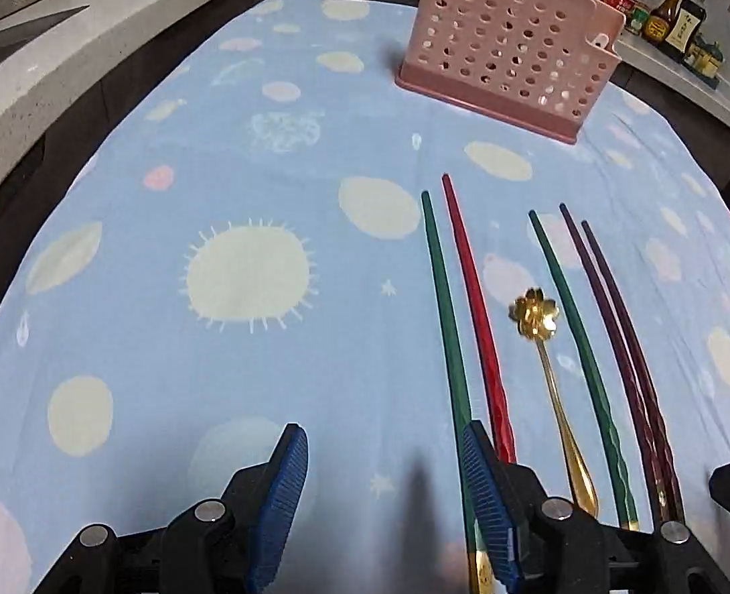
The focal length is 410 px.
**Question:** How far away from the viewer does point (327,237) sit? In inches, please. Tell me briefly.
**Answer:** Roughly 8 inches from the viewpoint.

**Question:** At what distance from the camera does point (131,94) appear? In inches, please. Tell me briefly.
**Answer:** Roughly 13 inches from the viewpoint.

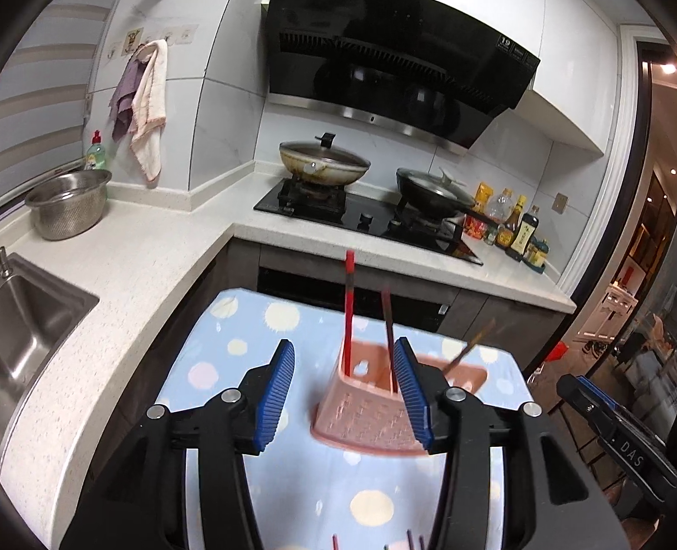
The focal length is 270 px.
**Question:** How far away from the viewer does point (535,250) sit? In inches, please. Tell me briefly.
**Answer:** Roughly 39 inches from the viewpoint.

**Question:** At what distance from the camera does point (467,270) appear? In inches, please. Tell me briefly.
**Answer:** Roughly 29 inches from the viewpoint.

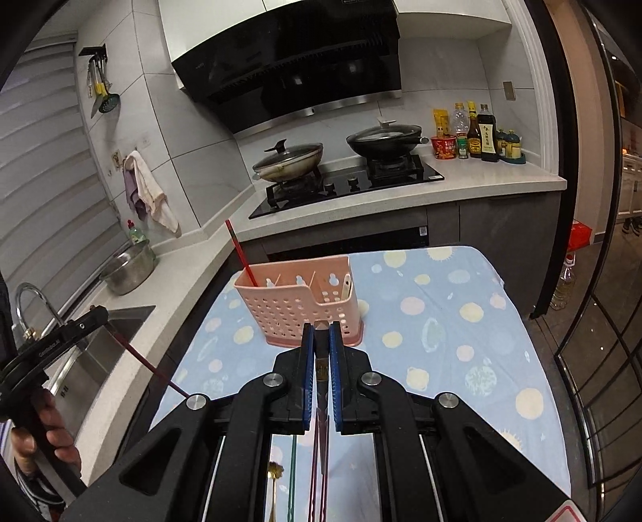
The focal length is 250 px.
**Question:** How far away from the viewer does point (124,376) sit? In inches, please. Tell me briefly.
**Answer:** Roughly 15 inches from the viewpoint.

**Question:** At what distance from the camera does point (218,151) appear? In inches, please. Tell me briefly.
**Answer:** Roughly 41 inches from the viewpoint.

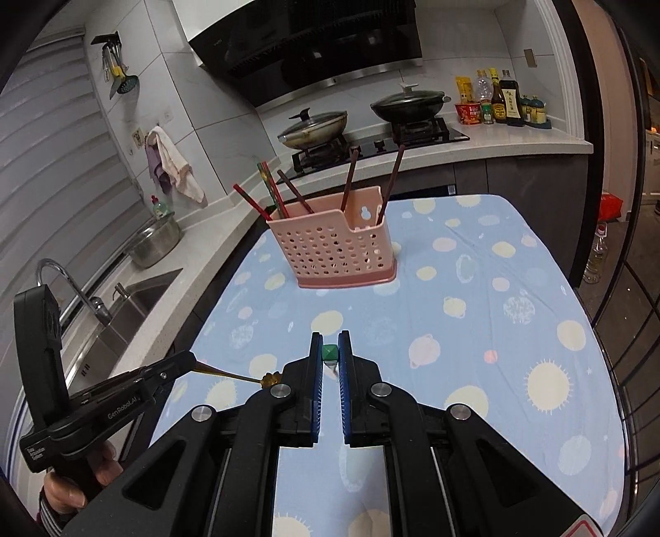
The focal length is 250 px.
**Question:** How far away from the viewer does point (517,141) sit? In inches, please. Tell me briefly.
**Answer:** Roughly 24 inches from the viewpoint.

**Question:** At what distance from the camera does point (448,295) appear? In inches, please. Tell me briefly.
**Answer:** Roughly 14 inches from the viewpoint.

